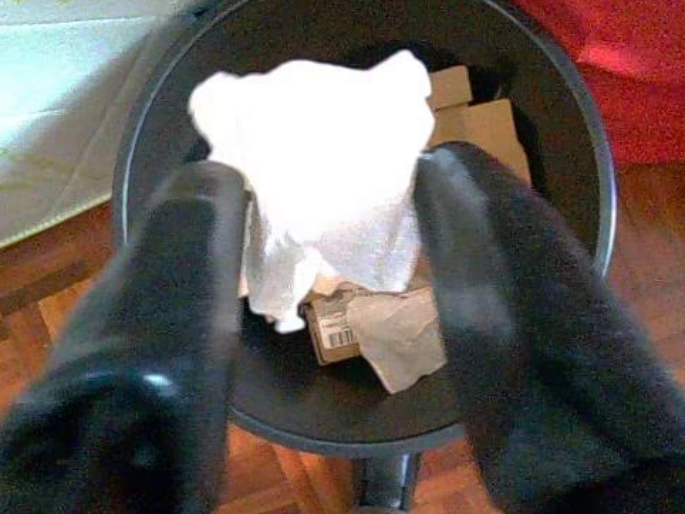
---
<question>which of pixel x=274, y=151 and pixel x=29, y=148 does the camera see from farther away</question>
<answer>Pixel x=29, y=148.</answer>
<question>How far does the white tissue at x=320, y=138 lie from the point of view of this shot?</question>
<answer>9.5 cm.</answer>
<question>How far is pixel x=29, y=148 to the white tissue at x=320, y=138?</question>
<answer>36.9 cm.</answer>
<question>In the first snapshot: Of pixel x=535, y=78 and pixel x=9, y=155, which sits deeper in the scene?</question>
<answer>Pixel x=9, y=155.</answer>
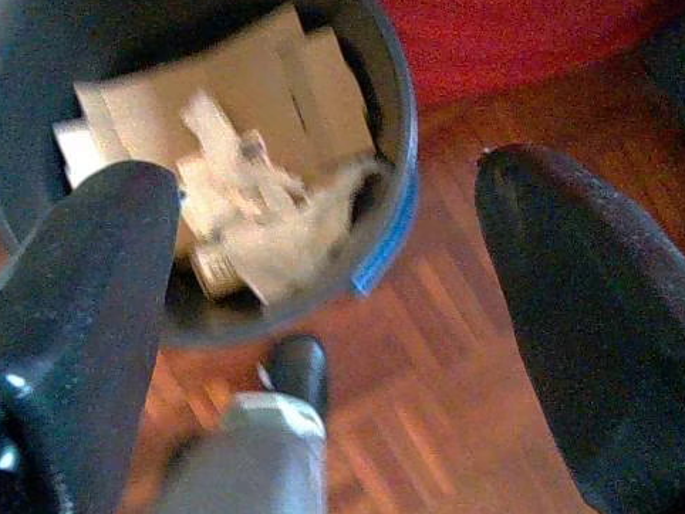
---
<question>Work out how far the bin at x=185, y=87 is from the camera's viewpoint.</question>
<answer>43.4 cm.</answer>
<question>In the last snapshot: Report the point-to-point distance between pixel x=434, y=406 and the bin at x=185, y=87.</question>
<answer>40.7 cm.</answer>
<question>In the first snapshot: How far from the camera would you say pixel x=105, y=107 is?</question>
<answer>38.3 cm.</answer>
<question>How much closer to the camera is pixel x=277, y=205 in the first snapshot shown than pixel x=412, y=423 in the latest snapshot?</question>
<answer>52.6 cm.</answer>
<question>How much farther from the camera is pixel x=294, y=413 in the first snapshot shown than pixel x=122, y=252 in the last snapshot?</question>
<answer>29.9 cm.</answer>
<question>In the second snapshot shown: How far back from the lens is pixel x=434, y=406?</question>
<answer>62.0 cm.</answer>
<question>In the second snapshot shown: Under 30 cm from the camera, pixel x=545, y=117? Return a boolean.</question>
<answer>False</answer>
